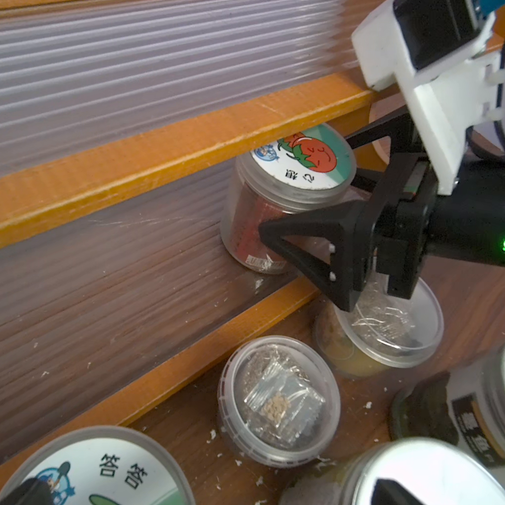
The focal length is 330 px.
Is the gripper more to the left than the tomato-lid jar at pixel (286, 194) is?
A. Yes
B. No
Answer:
A.
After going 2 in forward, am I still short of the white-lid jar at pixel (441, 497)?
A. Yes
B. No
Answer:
B.
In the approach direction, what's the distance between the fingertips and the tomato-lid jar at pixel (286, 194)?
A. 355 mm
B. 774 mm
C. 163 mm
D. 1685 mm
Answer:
C.
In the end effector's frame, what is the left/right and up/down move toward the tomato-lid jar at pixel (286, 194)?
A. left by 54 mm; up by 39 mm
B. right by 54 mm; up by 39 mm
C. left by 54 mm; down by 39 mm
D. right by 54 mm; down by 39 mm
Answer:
B.
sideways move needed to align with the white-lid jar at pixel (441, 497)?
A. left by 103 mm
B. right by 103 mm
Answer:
B.
